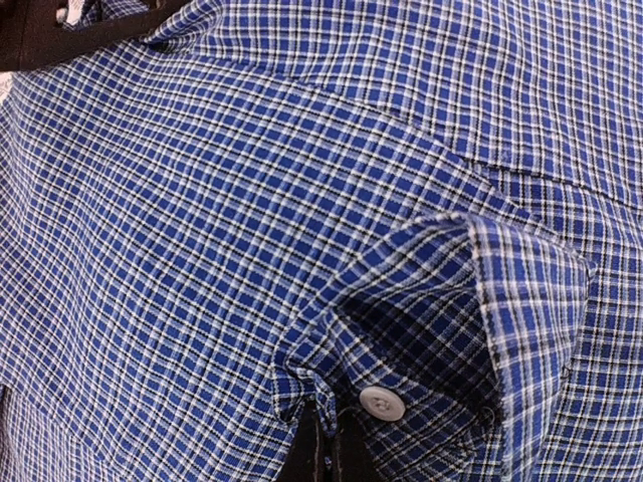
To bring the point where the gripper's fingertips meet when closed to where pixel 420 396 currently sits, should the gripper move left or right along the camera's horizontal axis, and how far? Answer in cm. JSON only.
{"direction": "right", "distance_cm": 2.4}

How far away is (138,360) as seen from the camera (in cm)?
10.8

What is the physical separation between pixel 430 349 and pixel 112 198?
0.129m

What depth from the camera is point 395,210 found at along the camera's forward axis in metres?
0.096

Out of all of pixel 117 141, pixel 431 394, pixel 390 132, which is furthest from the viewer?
pixel 117 141

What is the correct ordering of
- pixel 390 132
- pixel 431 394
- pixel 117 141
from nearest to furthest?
pixel 431 394 → pixel 390 132 → pixel 117 141

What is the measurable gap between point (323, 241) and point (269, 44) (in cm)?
7.9

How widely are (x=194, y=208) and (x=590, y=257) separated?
0.426ft

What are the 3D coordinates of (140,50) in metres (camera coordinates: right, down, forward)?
(-0.085, -0.088, 0.127)

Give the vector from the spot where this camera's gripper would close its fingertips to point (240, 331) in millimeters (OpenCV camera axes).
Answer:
(-27, -23, 9)

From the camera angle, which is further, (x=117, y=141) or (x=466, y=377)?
(x=117, y=141)

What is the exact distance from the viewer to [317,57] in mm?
112

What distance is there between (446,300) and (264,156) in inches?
2.78

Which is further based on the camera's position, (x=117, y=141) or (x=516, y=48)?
(x=117, y=141)

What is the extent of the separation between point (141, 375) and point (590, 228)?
160 millimetres

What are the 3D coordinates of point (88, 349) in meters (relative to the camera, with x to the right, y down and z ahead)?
(-0.098, 0.046, 0.115)

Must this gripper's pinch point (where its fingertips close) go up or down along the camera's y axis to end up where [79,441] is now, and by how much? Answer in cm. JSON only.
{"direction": "down", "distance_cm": 3.8}

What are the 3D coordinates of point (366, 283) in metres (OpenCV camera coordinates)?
(0.011, 0.012, 0.089)

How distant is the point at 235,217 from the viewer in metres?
0.108

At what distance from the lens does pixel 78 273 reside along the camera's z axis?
12.3 cm

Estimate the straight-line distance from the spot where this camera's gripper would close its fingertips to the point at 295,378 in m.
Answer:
0.018

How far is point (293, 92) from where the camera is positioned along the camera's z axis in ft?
0.359

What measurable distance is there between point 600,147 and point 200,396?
161 millimetres

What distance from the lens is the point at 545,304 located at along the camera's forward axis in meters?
0.066

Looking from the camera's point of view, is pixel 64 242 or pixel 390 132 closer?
pixel 390 132

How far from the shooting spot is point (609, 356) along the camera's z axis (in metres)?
0.076

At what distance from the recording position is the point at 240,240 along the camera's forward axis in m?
0.107
